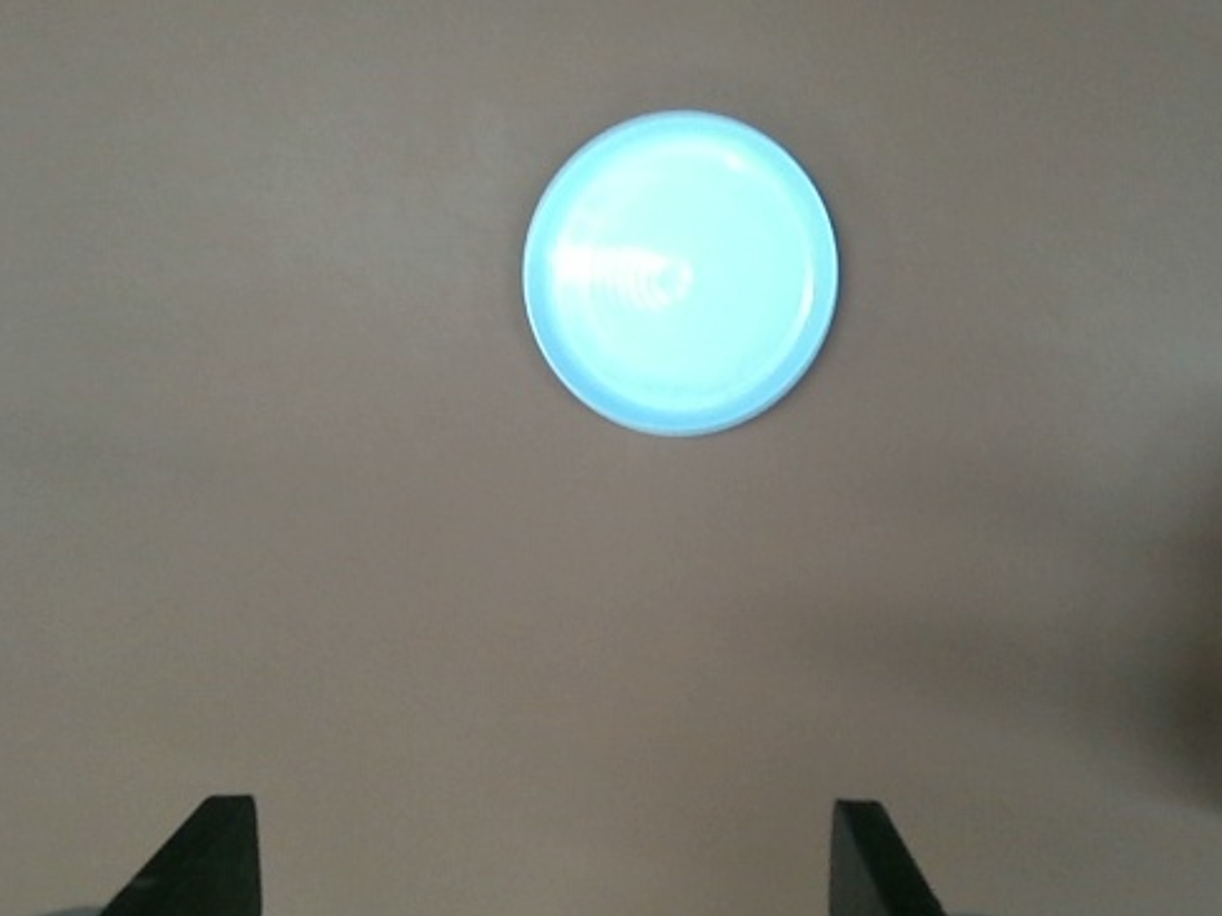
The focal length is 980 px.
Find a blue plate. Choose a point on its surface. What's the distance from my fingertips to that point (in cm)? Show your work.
Where the fingertips would meet: at (544, 855), depth ≈ 16.4 cm
Blue plate: at (678, 269), depth ≈ 58.6 cm
Ahead = object depth − fingertip depth = 58.6 − 16.4 = 42.2 cm
Right of the fingertips ≈ 5.4 cm
Down from the fingertips ≈ -19.3 cm
Straight-line distance = √(ahead² + right² + down²) = √(42.2² + 5.4² + (-19.3)²) = 46.7 cm
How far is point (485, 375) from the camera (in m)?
0.623
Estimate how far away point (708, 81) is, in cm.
57.6
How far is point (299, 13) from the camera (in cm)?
61.0
